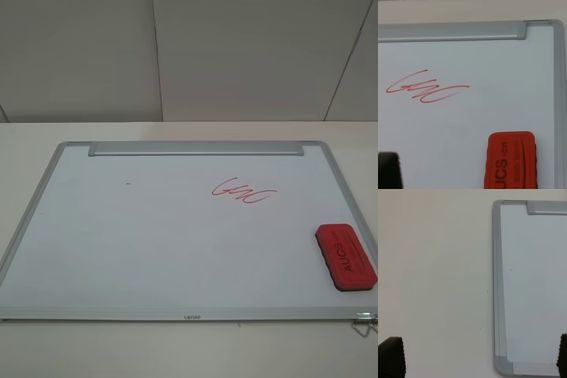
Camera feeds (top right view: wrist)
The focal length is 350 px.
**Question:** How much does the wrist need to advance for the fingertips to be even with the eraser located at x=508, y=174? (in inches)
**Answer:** About 8.2 in along the axis.

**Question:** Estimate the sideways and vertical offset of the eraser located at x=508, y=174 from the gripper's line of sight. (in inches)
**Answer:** The move is 0.5 in to the left and 6.6 in down.

